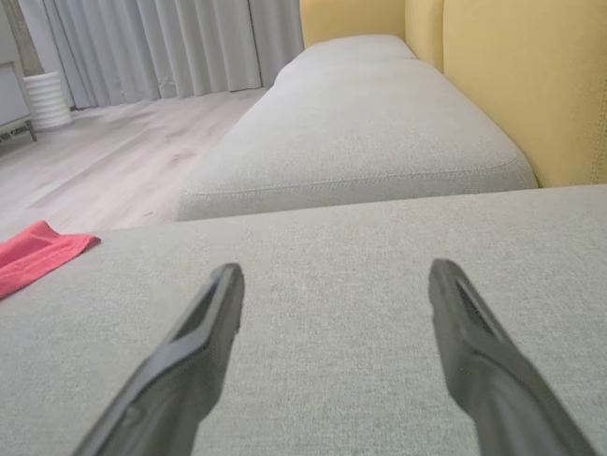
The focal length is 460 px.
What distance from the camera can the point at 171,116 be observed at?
3.216 metres

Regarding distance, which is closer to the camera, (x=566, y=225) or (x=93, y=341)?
(x=93, y=341)

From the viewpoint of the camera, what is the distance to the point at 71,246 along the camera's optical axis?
1.525 ft

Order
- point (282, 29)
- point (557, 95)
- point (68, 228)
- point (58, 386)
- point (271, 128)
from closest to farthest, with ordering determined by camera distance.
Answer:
point (58, 386) < point (557, 95) < point (271, 128) < point (68, 228) < point (282, 29)

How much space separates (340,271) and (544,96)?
51.4 cm

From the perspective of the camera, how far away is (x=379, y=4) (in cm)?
269.4

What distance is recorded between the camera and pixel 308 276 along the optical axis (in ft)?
1.132

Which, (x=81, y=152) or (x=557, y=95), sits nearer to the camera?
(x=557, y=95)

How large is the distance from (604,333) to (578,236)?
4.81 inches

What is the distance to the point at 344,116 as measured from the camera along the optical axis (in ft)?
2.820

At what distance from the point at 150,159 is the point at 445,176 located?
1.869 metres

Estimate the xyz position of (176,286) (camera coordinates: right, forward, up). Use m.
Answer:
(-0.097, 0.359, -0.045)

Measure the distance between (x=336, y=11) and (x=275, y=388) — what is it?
290.1 cm

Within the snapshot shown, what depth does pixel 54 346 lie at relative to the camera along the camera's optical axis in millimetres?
313

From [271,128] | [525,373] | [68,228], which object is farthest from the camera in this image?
[68,228]

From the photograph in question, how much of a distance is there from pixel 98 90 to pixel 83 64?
23.0 cm

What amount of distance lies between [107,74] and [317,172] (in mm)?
3914

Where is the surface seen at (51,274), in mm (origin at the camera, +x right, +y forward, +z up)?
(-224, 421, -42)

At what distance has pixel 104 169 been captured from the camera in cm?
220.7

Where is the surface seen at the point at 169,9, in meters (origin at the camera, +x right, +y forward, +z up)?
(-1.050, 3.719, 1.717)

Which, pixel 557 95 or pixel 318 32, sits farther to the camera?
pixel 318 32

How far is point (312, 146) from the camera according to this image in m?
0.748

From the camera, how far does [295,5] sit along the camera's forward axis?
3623 mm
